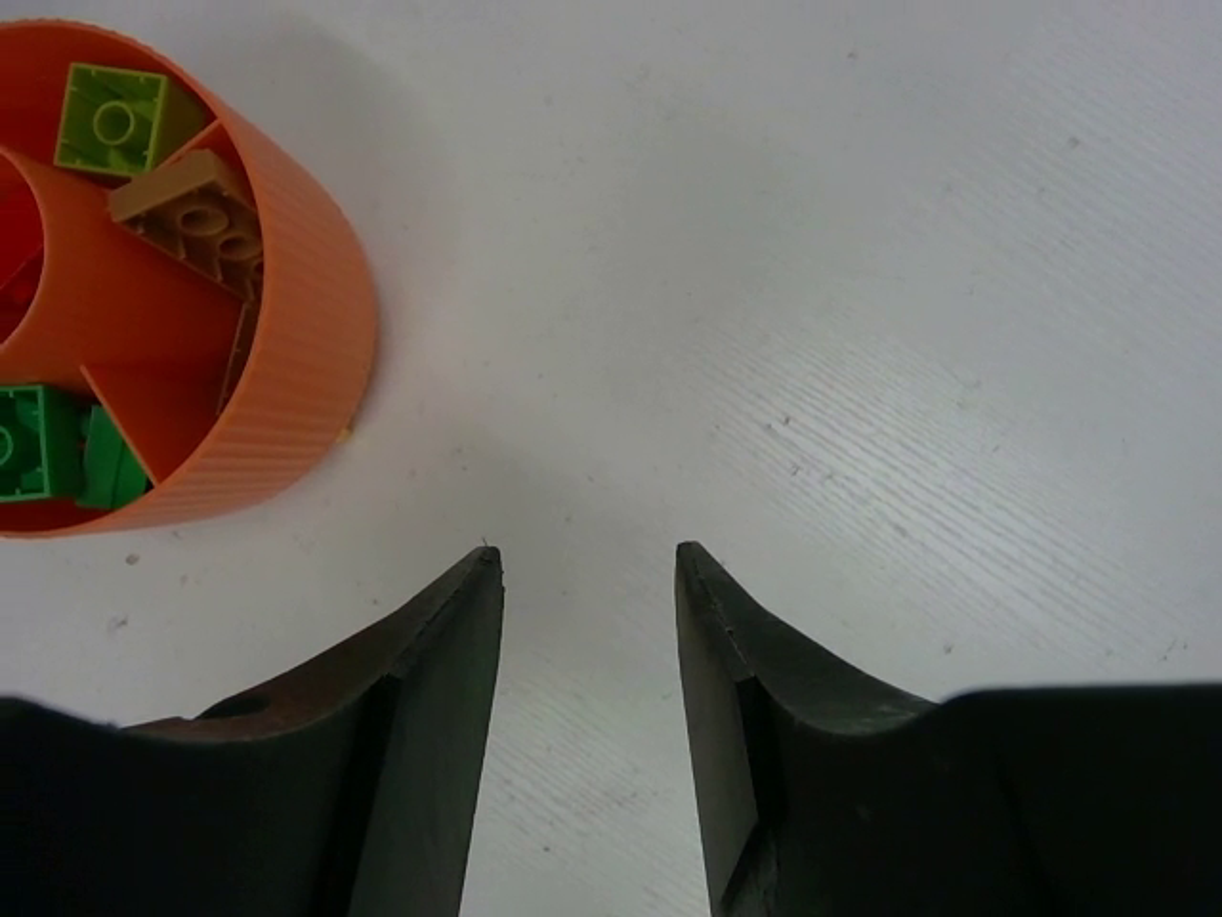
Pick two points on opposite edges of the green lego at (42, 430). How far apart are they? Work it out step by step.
Actual size ≈ 3.2 cm
Edges: (42, 386), (42, 499)
Size in the image = 499 - 386 = 113 px
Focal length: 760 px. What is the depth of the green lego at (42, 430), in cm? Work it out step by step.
Distance from the camera = focal length * actual size / size in the image = 760 * 3.2 / 113 = 21.5 cm
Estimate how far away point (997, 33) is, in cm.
27.5
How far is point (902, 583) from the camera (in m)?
0.276
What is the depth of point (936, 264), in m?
0.276
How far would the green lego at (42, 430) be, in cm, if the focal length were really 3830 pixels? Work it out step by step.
Distance from the camera = focal length * actual size / size in the image = 3830 * 3.2 / 113 = 108.5 cm
